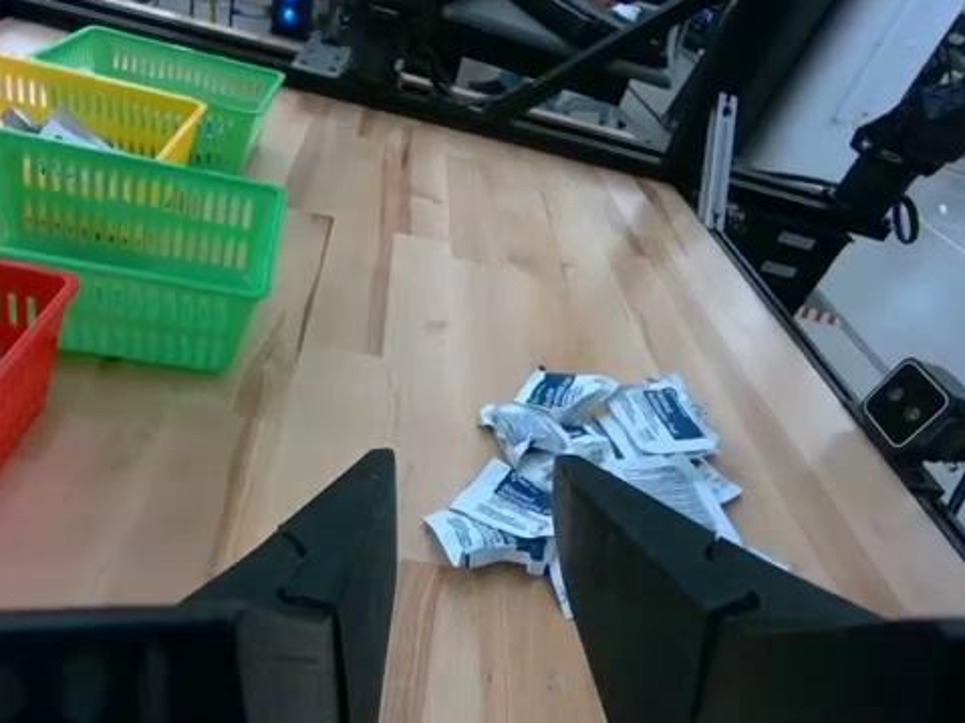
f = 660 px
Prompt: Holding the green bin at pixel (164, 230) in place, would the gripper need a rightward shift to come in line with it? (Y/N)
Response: N

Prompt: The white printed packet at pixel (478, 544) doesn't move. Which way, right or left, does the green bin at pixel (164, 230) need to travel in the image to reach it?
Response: right

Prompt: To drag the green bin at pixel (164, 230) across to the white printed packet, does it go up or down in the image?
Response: down

